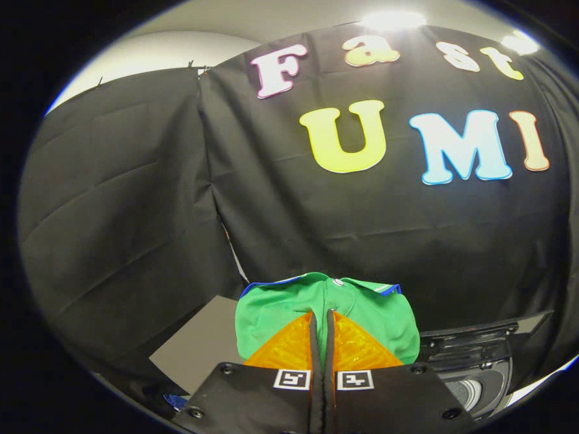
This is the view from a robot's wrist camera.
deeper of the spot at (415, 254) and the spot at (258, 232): spot at (258, 232)
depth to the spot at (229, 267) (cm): 96
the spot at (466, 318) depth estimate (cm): 64
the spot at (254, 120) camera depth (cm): 82
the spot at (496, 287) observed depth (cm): 55
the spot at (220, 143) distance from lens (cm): 87
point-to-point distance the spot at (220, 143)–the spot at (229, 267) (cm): 65
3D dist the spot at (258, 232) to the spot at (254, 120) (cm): 57
